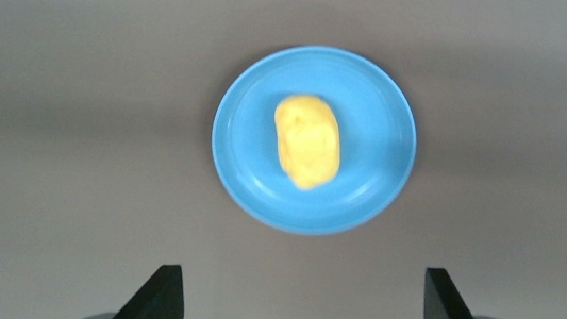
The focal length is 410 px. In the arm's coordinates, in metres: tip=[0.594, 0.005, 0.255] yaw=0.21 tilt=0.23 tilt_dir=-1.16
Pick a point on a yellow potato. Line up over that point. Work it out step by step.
Yellow potato: at (306, 126)
Going straight down, the gripper lands at: (307, 111)
Offset right in the image ~ -0.001 m
Offset up in the image ~ -0.011 m
Image right, in the arm's axes = (cos(yaw), sin(yaw)) = (cos(0.21), sin(0.21)) = (0.978, 0.208)
Image up, in the arm's axes = (-sin(yaw), cos(yaw)) = (-0.208, 0.978)
Move = offset right * image right + offset up * image up = -0.001 * (0.978, 0.208) + (-0.011) * (-0.208, 0.978) = (0.001, -0.011) m
Target = tip + move = (0.594, 0.005) + (0.001, -0.011) = (0.595, -0.006) m
Length of the move = sqrt(0.001**2 + (-0.011)**2) = 0.011 m
Lined up before moving (within 0.02 m)? 0.011 < 0.02, so yes
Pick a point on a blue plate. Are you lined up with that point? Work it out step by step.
Blue plate: at (378, 135)
Going straight down, the gripper lands at: (307, 111)
Offset right in the image ~ 0.069 m
Offset up in the image ~ -0.036 m
Image right, in the arm's axes = (cos(yaw), sin(yaw)) = (cos(0.21), sin(0.21)) = (0.978, 0.208)
Image up, in the arm's axes = (-sin(yaw), cos(yaw)) = (-0.208, 0.978)
Move = offset right * image right + offset up * image up = 0.069 * (0.978, 0.208) + (-0.036) * (-0.208, 0.978) = (0.075, -0.021) m
Target = tip + move = (0.594, 0.005) + (0.075, -0.021) = (0.669, -0.016) m
Length of the move = sqrt(0.075**2 + (-0.021)**2) = 0.078 m
Lined up (within 0.02 m)? 0.078 >= 0.02, so no
